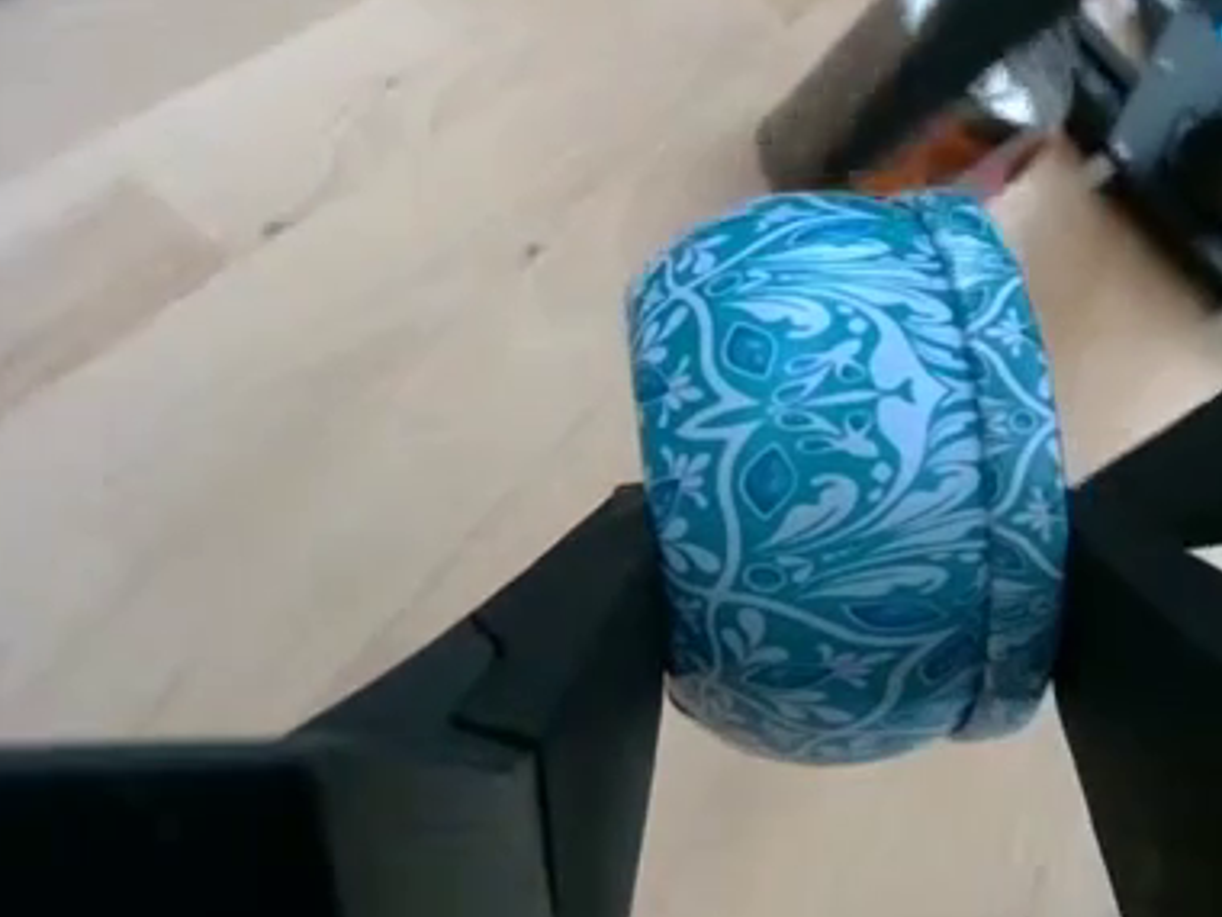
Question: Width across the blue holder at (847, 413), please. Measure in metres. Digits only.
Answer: 0.037

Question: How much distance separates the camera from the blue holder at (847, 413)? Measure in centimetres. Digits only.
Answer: 9.2

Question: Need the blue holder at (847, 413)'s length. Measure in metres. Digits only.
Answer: 0.055

